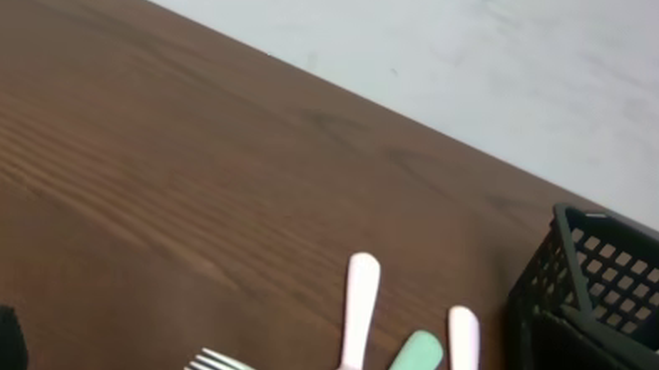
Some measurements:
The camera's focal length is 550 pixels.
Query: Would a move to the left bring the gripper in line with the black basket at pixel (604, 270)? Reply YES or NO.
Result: NO
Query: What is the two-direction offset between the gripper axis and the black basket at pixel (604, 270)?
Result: right by 233 millimeters; down by 175 millimeters
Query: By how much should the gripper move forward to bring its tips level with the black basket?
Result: ~231 millimeters
